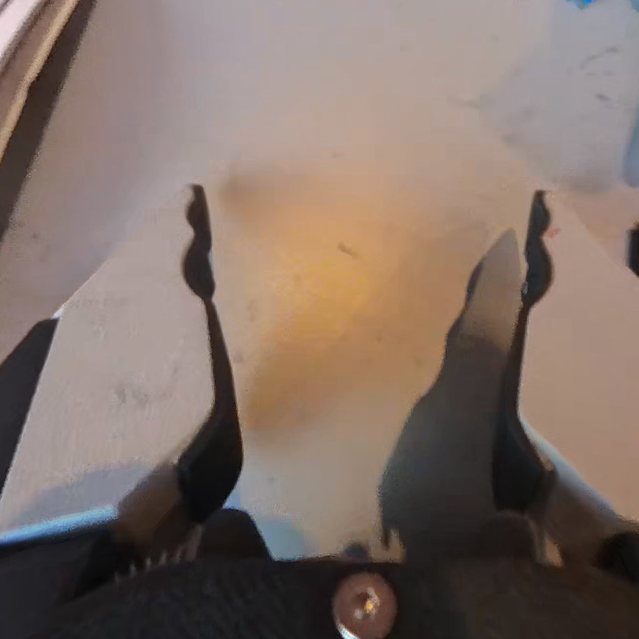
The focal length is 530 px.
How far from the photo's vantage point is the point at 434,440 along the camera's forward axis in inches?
5.93

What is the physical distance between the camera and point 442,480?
14.9cm

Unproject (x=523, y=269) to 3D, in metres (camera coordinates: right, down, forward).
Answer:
(0.064, -0.016, 0.158)

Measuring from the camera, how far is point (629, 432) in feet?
0.229

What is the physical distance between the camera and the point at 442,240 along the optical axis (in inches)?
6.23

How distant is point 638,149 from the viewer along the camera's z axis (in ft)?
0.543

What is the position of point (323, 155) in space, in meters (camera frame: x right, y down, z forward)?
(0.002, -0.052, 0.160)

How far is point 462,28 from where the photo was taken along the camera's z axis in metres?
0.169

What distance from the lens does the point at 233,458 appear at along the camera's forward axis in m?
0.084

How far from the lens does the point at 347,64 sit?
0.165m

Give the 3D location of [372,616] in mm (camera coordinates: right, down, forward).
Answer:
(6, 29, 57)

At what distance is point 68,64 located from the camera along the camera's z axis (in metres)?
0.160
